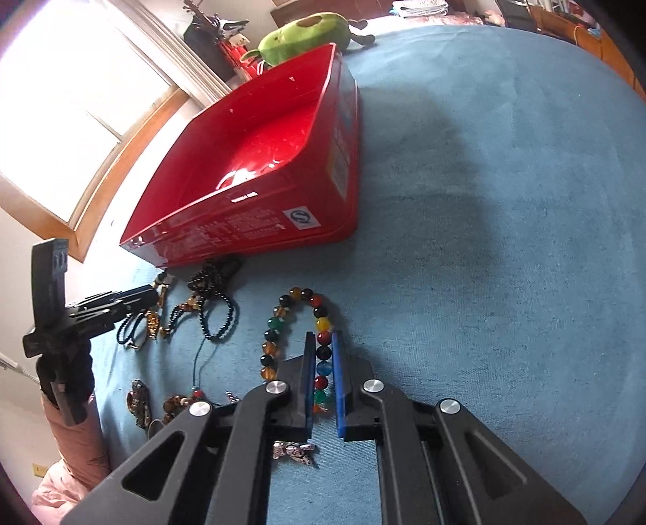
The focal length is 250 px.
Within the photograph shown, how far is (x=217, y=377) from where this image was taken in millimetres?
158

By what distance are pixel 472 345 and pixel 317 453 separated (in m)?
0.099

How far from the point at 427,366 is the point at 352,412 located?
0.056m

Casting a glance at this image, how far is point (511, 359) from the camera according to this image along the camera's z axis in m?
0.089

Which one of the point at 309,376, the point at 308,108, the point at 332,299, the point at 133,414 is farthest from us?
the point at 308,108

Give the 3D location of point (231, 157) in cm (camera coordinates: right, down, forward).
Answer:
(-12.1, -15.7, 28.6)

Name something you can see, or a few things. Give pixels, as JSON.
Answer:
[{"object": "green avocado plush", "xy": [306, 36]}, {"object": "window", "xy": [65, 101]}, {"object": "multicoloured bead bracelet", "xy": [282, 318]}]

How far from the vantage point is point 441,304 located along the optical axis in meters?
0.116

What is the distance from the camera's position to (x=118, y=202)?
3.478ft

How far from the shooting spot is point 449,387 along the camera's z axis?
9.8cm

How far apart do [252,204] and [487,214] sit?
5.35 inches

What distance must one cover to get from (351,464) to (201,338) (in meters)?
0.145

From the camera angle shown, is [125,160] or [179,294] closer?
[179,294]

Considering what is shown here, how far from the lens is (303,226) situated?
0.471 ft

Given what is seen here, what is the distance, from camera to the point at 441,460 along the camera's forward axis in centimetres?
5.1

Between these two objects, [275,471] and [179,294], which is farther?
[179,294]

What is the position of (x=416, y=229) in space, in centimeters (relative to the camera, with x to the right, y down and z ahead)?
(5.5, -2.7, 13.7)

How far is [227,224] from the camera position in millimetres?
149
